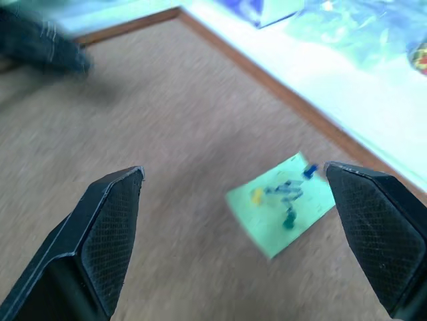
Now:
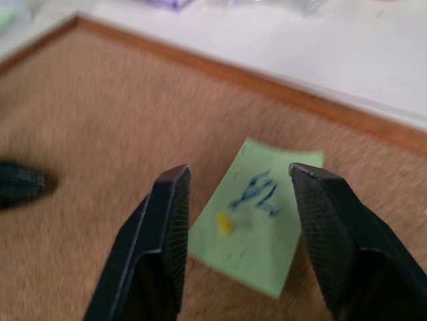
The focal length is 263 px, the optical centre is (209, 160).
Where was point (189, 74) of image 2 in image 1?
[256, 86]
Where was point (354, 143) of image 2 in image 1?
hidden
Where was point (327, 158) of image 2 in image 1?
hidden
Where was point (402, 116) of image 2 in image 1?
[407, 172]
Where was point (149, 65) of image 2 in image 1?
[227, 68]
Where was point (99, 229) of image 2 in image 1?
[169, 173]
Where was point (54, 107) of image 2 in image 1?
[150, 77]
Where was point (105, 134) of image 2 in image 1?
[184, 109]
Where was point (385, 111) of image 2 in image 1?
[396, 164]
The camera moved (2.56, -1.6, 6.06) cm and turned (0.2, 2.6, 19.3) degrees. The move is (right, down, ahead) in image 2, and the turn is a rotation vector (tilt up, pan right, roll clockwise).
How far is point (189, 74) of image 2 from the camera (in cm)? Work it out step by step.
In image 1: (256, 86)
Lens distortion: small
Corrected for the turn = (256, 86) rotated by (-0.2, -2.6, -19.3) degrees = (217, 78)
Parallax in x = 217 − 189 = 28 px
Pixels from centre = 217 − 209 = 8 px
Depth = (focal length × move right − pixels from centre × move ahead) ÷ parallax = (263 × 2.56 − 8 × 6.06) ÷ 28 = (673.28 − 48.48) ÷ 28 = 624.8 ÷ 28 = 22.3 cm
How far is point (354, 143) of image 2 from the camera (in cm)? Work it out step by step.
In image 1: hidden, so can't triangulate
Depth ≈ 16.8 cm
